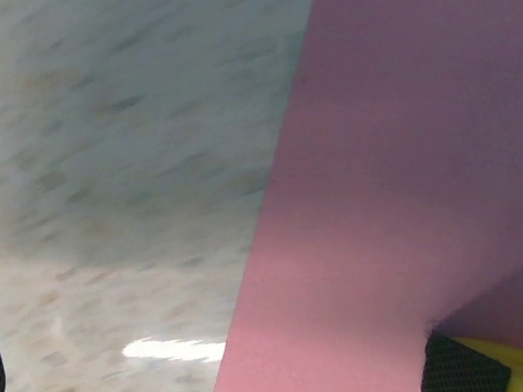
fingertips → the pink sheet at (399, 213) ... 1.9 inches
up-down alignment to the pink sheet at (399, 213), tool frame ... 1.2 inches up
